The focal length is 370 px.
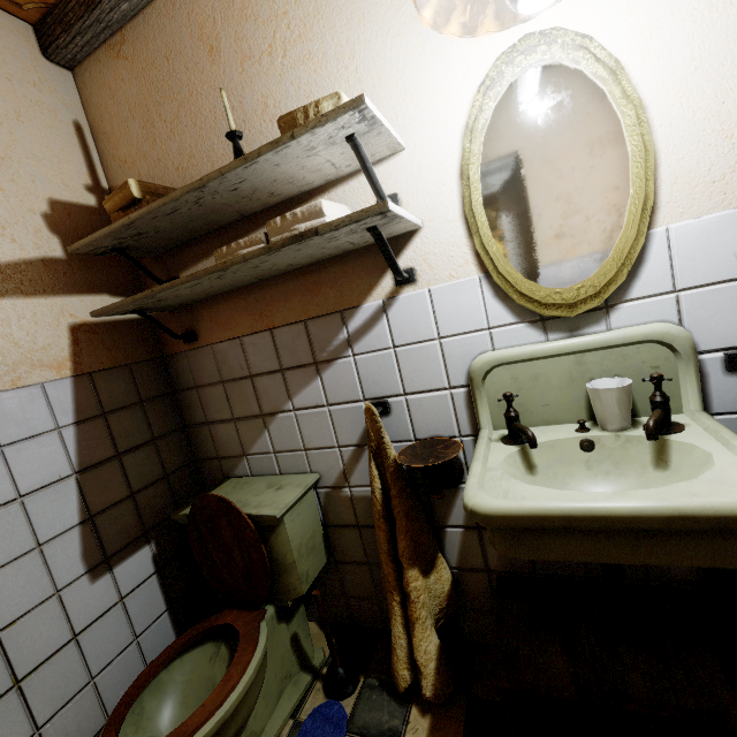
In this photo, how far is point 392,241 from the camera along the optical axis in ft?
4.26

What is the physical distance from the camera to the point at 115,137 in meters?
1.66

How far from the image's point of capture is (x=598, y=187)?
1.02m

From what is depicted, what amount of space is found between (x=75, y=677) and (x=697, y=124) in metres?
2.61

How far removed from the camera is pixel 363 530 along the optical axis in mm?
1619

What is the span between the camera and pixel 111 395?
1597 millimetres

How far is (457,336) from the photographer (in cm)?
129

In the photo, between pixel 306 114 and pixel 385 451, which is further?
pixel 385 451

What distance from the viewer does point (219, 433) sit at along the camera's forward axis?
1.82m

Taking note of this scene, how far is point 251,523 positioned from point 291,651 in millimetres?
641

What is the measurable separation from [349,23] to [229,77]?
1.65 ft

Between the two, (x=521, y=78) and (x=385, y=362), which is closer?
(x=521, y=78)

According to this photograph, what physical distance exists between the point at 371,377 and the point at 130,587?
4.41ft

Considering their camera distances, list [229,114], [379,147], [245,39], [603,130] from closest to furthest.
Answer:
[603,130] → [379,147] → [229,114] → [245,39]

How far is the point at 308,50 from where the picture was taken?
49.7 inches

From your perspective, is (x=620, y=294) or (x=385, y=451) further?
(x=385, y=451)

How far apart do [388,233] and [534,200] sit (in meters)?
0.44

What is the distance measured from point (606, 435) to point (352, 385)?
0.87m

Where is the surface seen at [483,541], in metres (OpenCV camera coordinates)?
(0.44, 0.67, 1.42)

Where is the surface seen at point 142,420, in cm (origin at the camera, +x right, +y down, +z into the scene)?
(-105, 24, 170)

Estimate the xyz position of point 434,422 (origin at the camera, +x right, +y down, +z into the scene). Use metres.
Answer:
(0.25, 0.20, 1.39)

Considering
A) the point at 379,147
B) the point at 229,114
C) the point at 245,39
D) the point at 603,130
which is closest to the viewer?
the point at 603,130

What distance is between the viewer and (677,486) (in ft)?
2.47
